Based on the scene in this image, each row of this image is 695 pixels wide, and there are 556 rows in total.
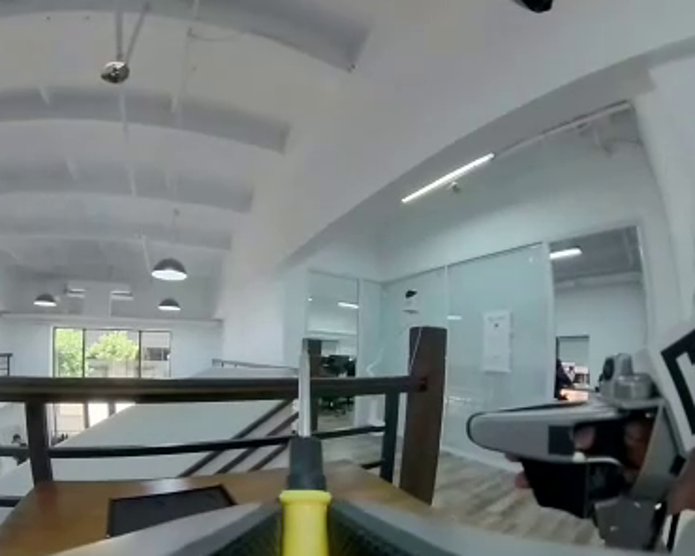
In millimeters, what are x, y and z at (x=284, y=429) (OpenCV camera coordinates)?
(-563, 1384, 2302)

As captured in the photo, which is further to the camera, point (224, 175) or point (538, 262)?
point (224, 175)

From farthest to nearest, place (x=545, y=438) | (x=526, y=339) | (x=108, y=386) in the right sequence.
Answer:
1. (x=526, y=339)
2. (x=108, y=386)
3. (x=545, y=438)

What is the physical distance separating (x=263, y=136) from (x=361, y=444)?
427.0cm

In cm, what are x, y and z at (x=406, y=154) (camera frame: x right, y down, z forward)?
(36.5, -75.6, 176.6)

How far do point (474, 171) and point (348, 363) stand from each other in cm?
320.7

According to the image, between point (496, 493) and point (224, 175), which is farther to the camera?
point (224, 175)

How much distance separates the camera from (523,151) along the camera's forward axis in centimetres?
306.7

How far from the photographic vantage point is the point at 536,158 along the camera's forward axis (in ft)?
9.626

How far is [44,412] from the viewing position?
1.630ft

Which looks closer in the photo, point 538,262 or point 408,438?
point 408,438

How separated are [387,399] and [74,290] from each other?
256.72 inches

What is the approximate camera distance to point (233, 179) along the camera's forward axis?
4360 millimetres

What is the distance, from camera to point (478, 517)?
5.029 ft

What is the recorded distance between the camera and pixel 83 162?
3.071 metres

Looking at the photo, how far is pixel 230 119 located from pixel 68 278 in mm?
4786

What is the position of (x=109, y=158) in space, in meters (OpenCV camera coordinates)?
(-3.200, -1.921, 3.221)

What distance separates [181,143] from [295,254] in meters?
2.263

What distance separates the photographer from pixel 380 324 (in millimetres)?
4618

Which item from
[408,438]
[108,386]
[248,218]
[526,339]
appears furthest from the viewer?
[248,218]

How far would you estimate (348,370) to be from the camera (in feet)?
14.222

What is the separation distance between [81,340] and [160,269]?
304.8 cm

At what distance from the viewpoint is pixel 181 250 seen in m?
5.673
